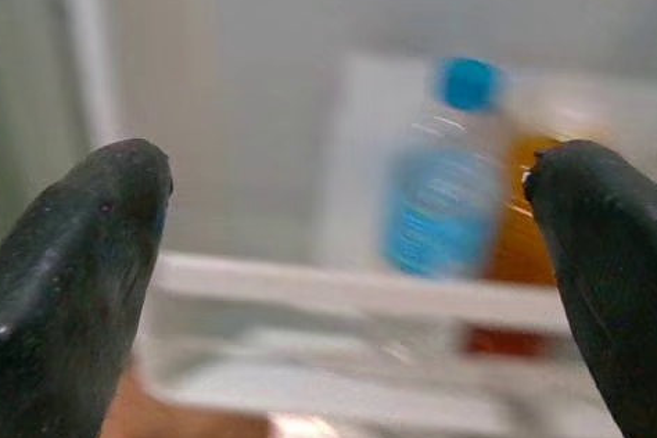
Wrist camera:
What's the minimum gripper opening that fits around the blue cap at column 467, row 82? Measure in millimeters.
The blue cap at column 467, row 82: about 28 millimeters.
